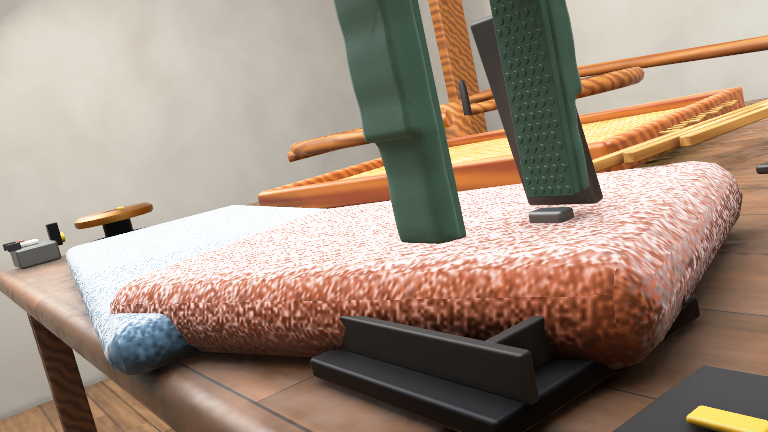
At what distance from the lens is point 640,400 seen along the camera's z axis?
1.087ft

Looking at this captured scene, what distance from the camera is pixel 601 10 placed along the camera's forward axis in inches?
113.52

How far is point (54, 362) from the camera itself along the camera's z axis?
167.8 cm

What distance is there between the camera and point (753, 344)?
14.33 inches

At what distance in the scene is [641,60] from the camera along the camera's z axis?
2.058 meters

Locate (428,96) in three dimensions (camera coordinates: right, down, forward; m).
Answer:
(0.014, -0.037, 0.207)

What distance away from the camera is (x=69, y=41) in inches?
119.84

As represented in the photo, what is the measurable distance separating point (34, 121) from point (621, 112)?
8.378 ft

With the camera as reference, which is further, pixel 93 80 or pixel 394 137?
pixel 93 80

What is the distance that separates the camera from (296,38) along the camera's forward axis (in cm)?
371.7

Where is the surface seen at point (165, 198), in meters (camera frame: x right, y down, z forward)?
(-1.084, -0.087, 3.288)

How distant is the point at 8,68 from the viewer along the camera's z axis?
2.902 metres

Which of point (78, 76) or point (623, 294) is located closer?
point (623, 294)

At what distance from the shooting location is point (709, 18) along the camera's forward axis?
2.530m

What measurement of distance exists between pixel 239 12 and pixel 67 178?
4.061 ft

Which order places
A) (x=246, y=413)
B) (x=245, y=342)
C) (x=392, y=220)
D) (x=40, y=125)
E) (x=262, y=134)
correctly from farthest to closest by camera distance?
1. (x=262, y=134)
2. (x=40, y=125)
3. (x=392, y=220)
4. (x=245, y=342)
5. (x=246, y=413)

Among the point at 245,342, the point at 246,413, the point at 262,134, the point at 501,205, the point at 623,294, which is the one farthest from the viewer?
the point at 262,134

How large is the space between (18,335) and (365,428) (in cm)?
303.0

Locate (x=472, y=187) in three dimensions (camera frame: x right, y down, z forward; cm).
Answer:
(14.0, -4.5, 105.0)

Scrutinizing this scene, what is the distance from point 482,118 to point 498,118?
0.162 meters

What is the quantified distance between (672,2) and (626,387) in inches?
104.93

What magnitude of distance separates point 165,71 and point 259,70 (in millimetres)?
510

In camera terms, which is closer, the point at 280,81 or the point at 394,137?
the point at 394,137
